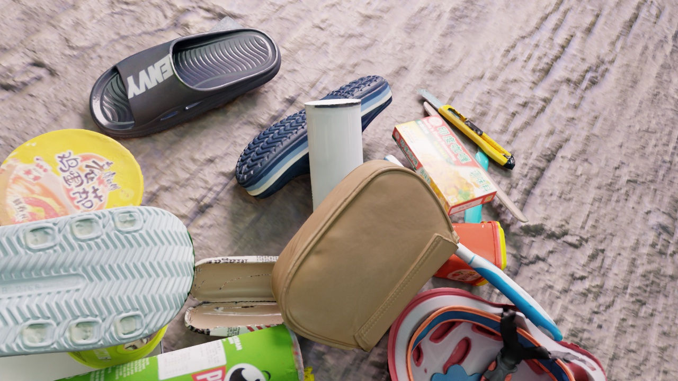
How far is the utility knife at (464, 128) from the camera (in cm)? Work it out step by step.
Edges: (418, 89), (514, 166)
True span across the view ≈ 19.8 cm
Span in pixels = √((514 - 418)² + (166 - 89)²) = 123 px
Focal length ≈ 490 px
Depth = focal length × true span / span in pixels = 490 × 19.8 / 123 = 78.9 cm
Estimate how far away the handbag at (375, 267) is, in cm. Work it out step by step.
Edges: (425, 180), (296, 333)
True span across the view ≈ 21.7 cm
Span in pixels = √((425 - 296)² + (333 - 180)²) = 200 px
Depth = focal length × true span / span in pixels = 490 × 21.7 / 200 = 53.2 cm
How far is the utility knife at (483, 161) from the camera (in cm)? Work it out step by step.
Edges: (480, 148), (471, 223)
True span across the view ≈ 11.6 cm
Span in pixels = √((480 - 471)² + (223 - 148)²) = 76 px
Depth = focal length × true span / span in pixels = 490 × 11.6 / 76 = 74.8 cm
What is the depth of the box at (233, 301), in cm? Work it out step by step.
Edges: (184, 319), (283, 319)
True span across the view ≈ 11.6 cm
Span in pixels = 283 - 184 = 99 px
Depth = focal length × true span / span in pixels = 490 × 11.6 / 99 = 57.4 cm
